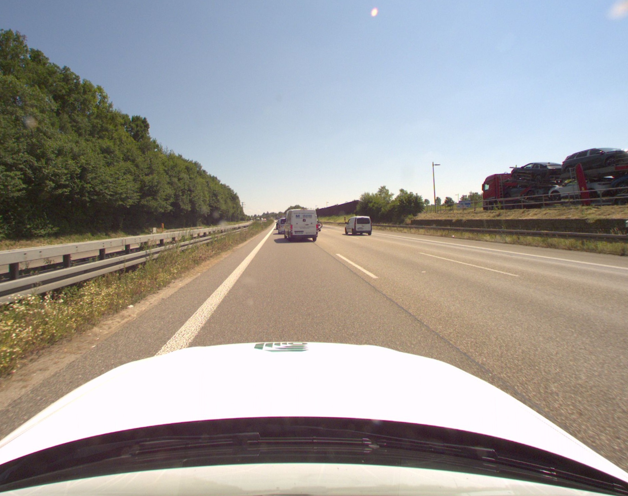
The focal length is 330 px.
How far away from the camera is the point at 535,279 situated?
891 centimetres

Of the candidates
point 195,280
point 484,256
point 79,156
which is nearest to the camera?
point 195,280

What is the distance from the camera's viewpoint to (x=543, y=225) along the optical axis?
22.5 metres

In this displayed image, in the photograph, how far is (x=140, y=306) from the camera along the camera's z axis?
5953 mm

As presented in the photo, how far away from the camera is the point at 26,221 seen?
2959 centimetres

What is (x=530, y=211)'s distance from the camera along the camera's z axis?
2510 centimetres

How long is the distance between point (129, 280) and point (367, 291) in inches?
207

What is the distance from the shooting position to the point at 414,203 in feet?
154

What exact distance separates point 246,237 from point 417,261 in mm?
16154

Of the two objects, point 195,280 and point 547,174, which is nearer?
point 195,280

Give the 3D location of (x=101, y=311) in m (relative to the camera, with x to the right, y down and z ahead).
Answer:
(-3.58, 1.05, 5.19)

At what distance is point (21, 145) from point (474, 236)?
3959 centimetres

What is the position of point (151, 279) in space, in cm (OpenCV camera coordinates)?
(-419, 79, 800)

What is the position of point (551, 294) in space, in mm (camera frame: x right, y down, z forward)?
(4591, 867, 7132)

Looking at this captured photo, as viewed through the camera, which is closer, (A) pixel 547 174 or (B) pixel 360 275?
(B) pixel 360 275

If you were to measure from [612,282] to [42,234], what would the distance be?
42.9 metres

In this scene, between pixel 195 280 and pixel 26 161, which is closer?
pixel 195 280

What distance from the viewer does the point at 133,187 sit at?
48.0m

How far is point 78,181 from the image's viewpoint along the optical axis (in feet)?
114

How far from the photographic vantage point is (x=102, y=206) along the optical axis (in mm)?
42419

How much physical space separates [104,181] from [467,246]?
1687 inches

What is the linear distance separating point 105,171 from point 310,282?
44192 millimetres

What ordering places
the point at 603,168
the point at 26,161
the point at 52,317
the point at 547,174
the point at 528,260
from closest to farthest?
1. the point at 52,317
2. the point at 528,260
3. the point at 603,168
4. the point at 547,174
5. the point at 26,161
